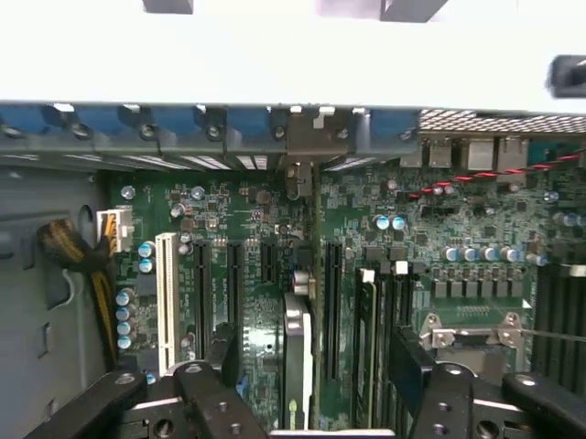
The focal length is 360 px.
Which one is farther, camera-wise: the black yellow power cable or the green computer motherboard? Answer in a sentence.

The green computer motherboard is deeper.

